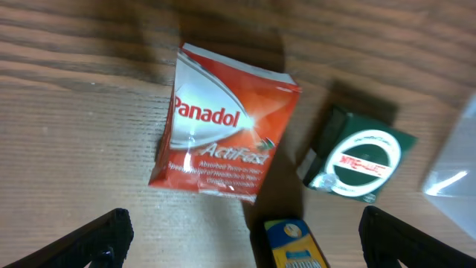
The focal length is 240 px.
Question: Along the tool's pointing axis, how far past the tip is the green Zam-Buk box at (359, 150)? Use mm. Roughly is fine.
Answer: About 76 millimeters.

Question: Does the ray from the fingers go within 40 millimeters of the green Zam-Buk box at (359, 150)?
Answer: No.

